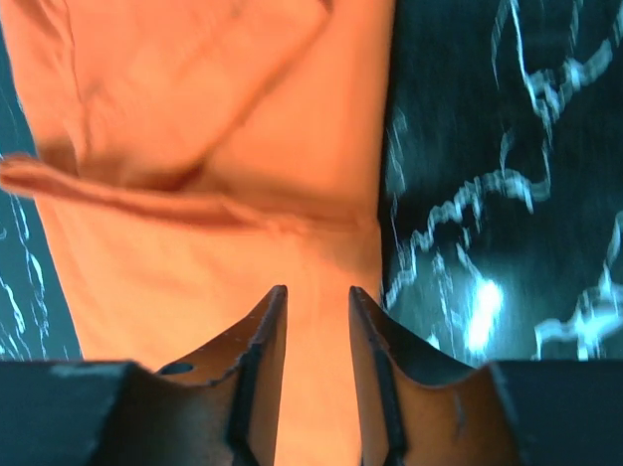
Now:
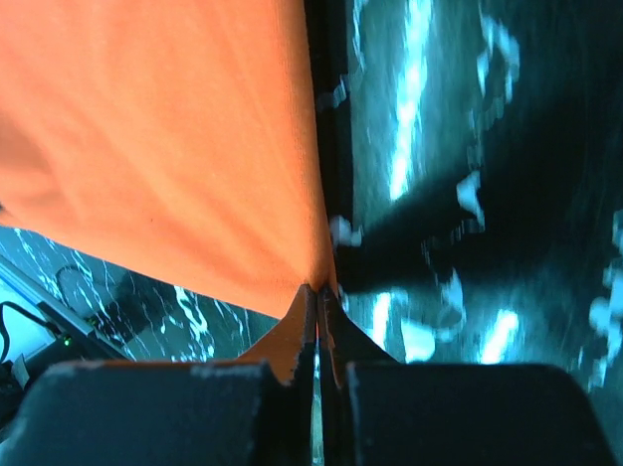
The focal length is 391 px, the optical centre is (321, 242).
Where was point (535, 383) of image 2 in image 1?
on the gripper
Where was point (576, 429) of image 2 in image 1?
on the gripper
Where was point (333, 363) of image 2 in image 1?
on the gripper
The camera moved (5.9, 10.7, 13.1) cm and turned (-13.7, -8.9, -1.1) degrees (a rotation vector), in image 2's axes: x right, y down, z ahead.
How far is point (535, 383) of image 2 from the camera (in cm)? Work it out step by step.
Match in image 1: it moves with the camera, so can't triangulate
Estimated depth ≈ 3.3 cm
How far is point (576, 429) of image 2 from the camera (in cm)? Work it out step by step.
Match in image 1: it moves with the camera, so can't triangulate
Estimated depth ≈ 3.1 cm
